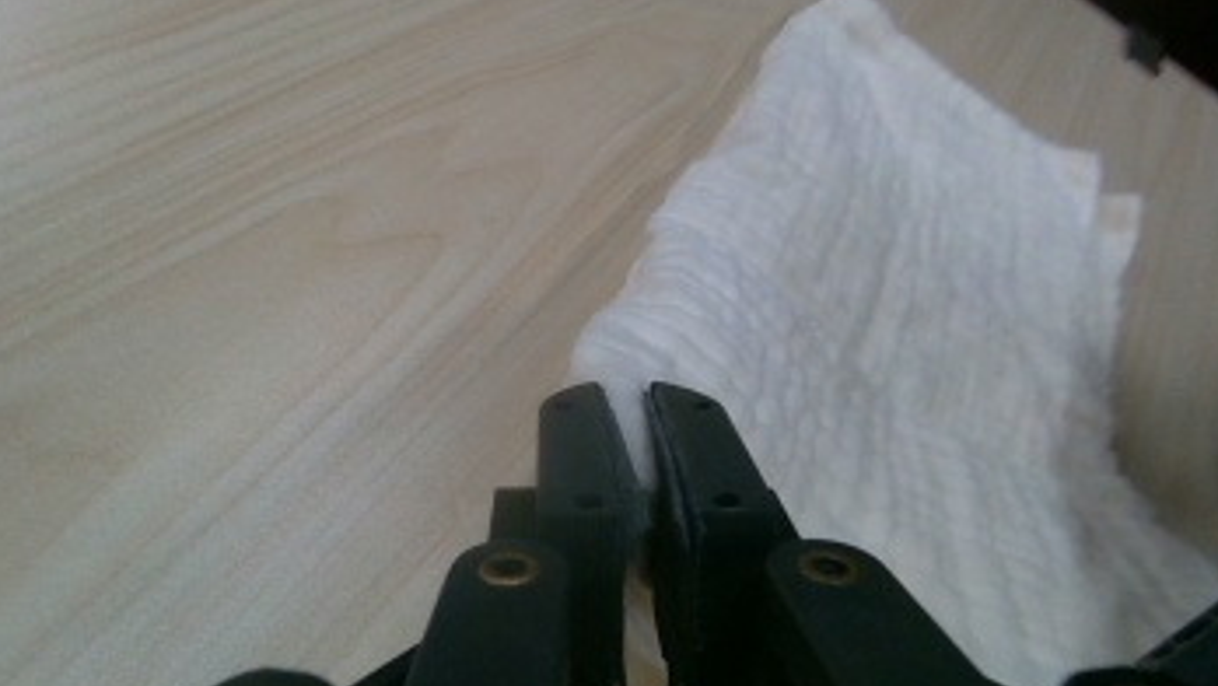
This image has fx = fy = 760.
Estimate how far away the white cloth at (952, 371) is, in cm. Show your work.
Physical size: about 16.0 cm
Edge pixels: (680, 185), (1140, 499)
Size in the image = sqrt((1140 - 680)^2 + (499 - 185)^2) = 557 px
Depth = focal length * physical size / size in the image = 760 * 16.0 / 557 = 21.8 cm
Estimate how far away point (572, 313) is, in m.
0.179
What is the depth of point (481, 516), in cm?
14.6
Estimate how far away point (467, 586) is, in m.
0.068
